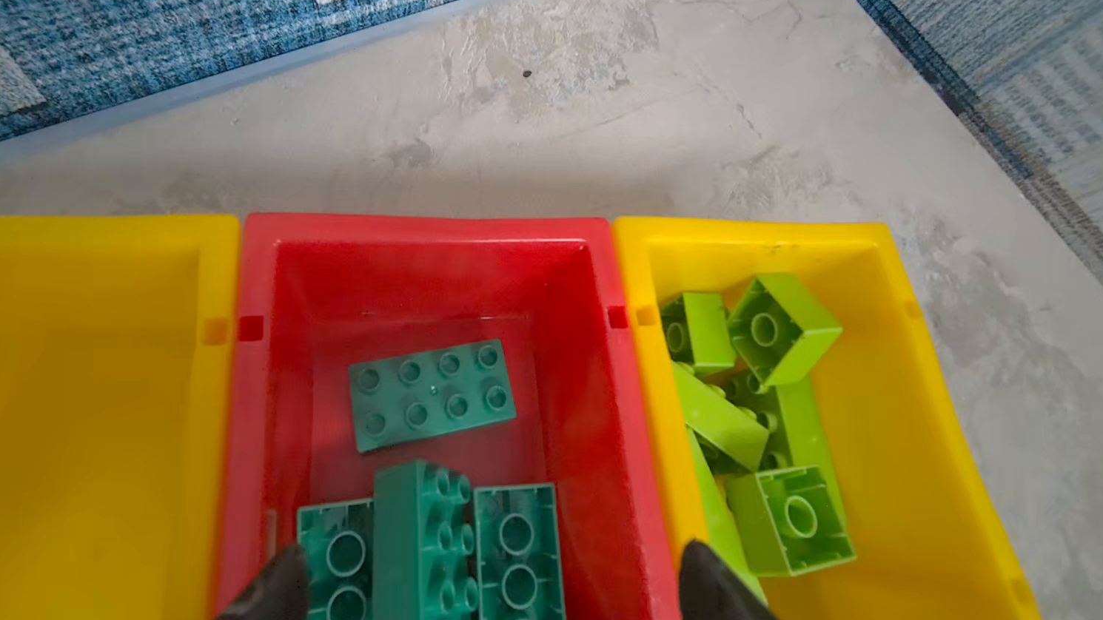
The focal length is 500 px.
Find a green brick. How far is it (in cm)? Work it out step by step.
Position in the image: (420, 582)
Edges: (373, 583), (475, 584)
Span in pixels = √((475 − 373)² + (584 − 583)²) = 102 px
Physical span ≈ 3.4 cm
Distance = focal length × physical span / span in pixels = 500 × 3.4 / 102 = 16.7 cm
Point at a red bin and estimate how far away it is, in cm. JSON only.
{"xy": [424, 281], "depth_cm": 18.5}
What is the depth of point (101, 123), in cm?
24.2
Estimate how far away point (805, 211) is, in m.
0.298
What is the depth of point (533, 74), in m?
0.294
